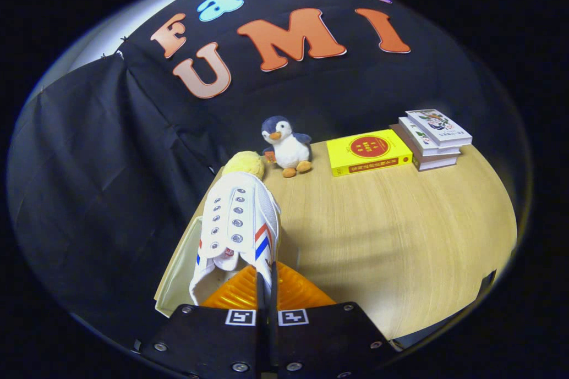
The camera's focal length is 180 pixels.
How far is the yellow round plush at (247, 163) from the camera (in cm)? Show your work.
Real span ≈ 13.0 cm
Endpoints: (227, 162), (264, 165)
Span in the image = √((264 − 227)² + (165 − 162)²) = 37 px
Depth = focal length × real span / span in the image = 180 × 13.0 / 37 = 63.2 cm
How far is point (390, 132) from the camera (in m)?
0.50
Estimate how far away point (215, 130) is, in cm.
93.8
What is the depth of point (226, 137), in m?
0.96
